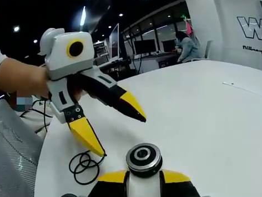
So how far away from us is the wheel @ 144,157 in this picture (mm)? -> 117 mm
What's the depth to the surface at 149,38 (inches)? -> 159.1 in
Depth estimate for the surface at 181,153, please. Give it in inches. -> 5.0 in
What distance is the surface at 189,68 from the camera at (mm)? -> 595 mm
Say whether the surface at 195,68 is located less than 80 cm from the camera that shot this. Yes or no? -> yes
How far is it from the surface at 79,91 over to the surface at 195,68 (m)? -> 0.596 m
